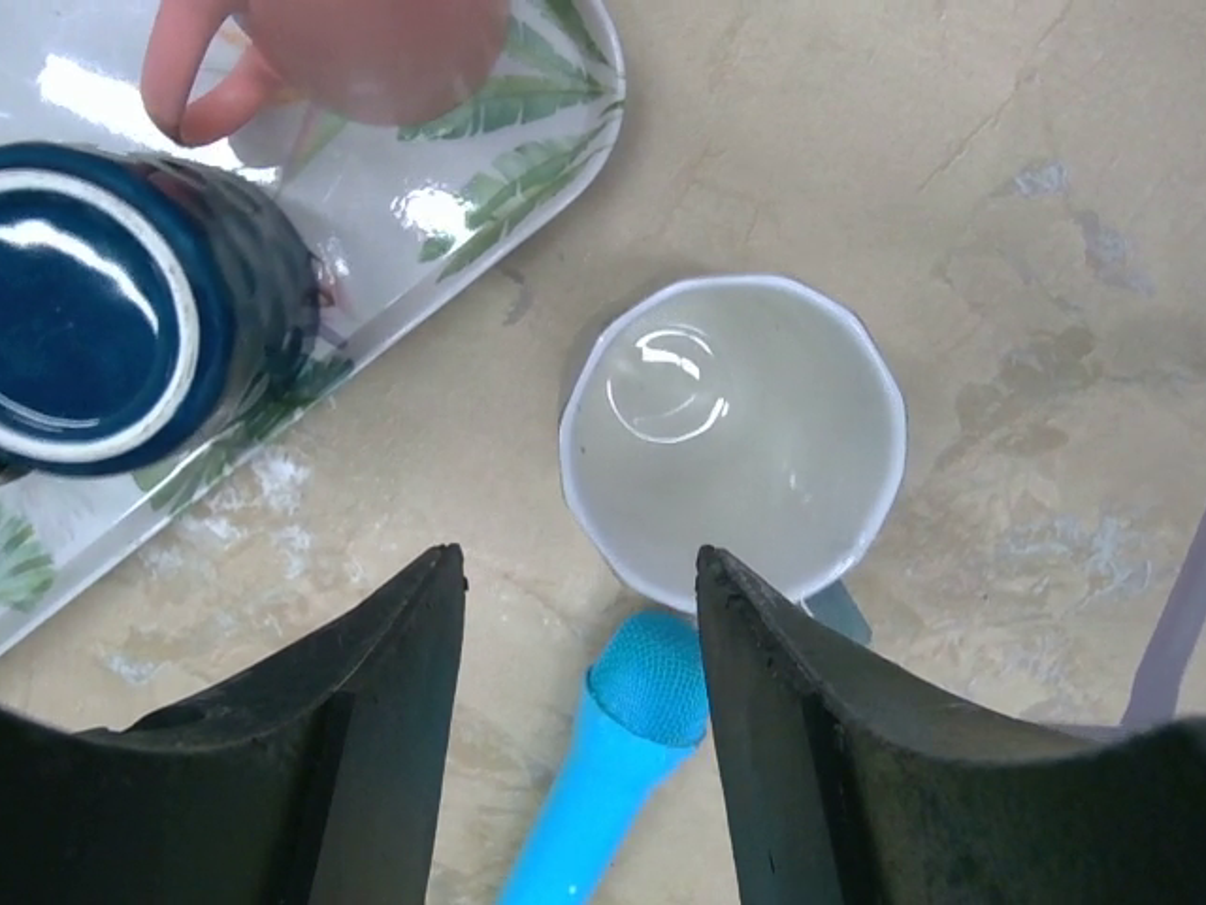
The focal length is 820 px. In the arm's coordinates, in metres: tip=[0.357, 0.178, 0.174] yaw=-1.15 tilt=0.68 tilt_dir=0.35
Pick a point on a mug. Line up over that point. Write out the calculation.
Mug: at (102, 281)
Where the gripper would land: (554, 474)
Error right in the picture ≈ -0.110 m
Error up in the picture ≈ 0.062 m
Picture right, in the arm's axes = (cos(yaw), sin(yaw)) = (cos(-1.15), sin(-1.15)) = (0.408, -0.913)
Picture up, in the arm's axes = (-sin(yaw), cos(yaw)) = (0.913, 0.408)
Move = error right * picture right + error up * picture up = -0.110 * (0.408, -0.913) + 0.062 * (0.913, 0.408) = (0.012, 0.126) m
New position = tip + move = (0.357, 0.178) + (0.012, 0.126) = (0.369, 0.304) m
Length of the move = sqrt(0.012^2 + 0.126^2) = 0.127 m
Lined up before moving (within 0.02 m)? 0.127 >= 0.02, so no
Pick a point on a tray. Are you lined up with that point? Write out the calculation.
Tray: at (413, 202)
Where the gripper would land: (554, 474)
Error right in the picture ≈ -0.047 m
Error up in the picture ≈ 0.096 m
Picture right, in the arm's axes = (cos(yaw), sin(yaw)) = (cos(-1.15), sin(-1.15)) = (0.408, -0.913)
Picture up, in the arm's axes = (-sin(yaw), cos(yaw)) = (0.913, 0.408)
Move = error right * picture right + error up * picture up = -0.047 * (0.408, -0.913) + 0.096 * (0.913, 0.408) = (0.068, 0.082) m
New position = tip + move = (0.357, 0.178) + (0.068, 0.082) = (0.425, 0.260) m
Length of the move = sqrt(0.068^2 + 0.082^2) = 0.107 m
Lined up (within 0.02 m)? 0.107 >= 0.02, so no
